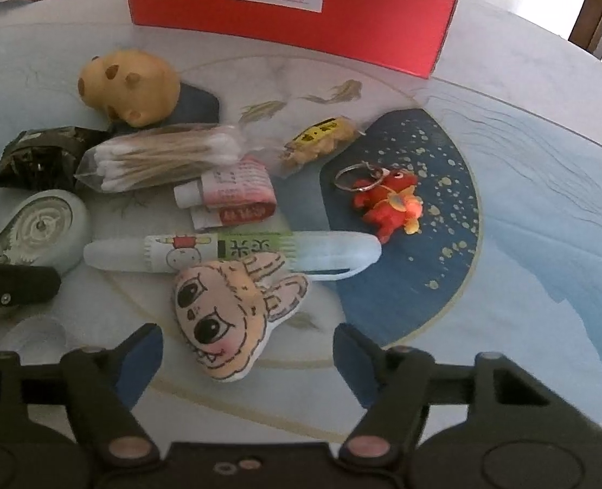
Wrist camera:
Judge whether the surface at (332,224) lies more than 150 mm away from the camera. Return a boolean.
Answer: True
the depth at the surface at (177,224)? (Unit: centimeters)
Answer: The surface at (177,224) sits about 20.2 cm away.
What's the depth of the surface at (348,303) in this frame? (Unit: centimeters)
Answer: Close to 18.9 cm.
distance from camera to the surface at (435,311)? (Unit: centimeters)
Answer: Depth: 19.2 cm.
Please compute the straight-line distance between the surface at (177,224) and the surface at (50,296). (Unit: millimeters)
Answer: About 75 mm apart.
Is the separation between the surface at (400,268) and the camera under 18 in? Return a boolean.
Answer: True
